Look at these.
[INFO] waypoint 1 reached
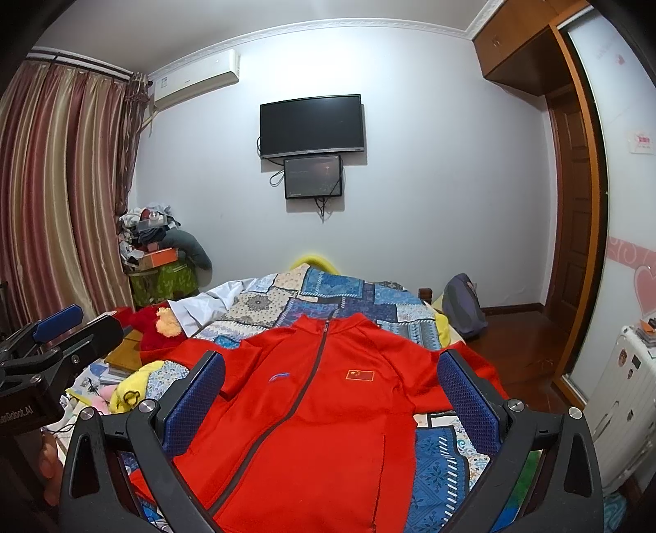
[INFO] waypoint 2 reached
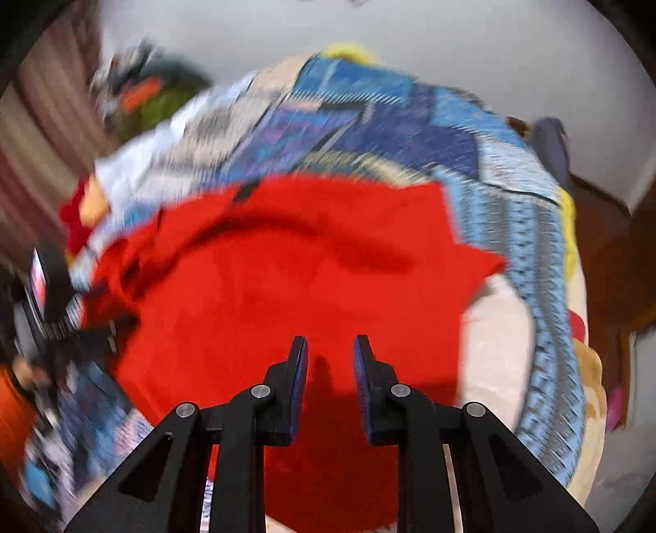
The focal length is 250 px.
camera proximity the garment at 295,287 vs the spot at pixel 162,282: the garment at 295,287
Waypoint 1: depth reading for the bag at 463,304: 1.62 meters
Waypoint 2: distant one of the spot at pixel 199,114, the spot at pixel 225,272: the spot at pixel 199,114
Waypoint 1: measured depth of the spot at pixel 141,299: 1.60 meters
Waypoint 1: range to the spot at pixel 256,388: 0.56 meters
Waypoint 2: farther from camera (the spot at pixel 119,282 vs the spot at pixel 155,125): the spot at pixel 155,125
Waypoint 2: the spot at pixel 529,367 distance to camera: 0.14 meters
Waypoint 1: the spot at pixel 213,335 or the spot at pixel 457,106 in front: the spot at pixel 213,335
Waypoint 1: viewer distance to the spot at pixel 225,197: 1.81 meters
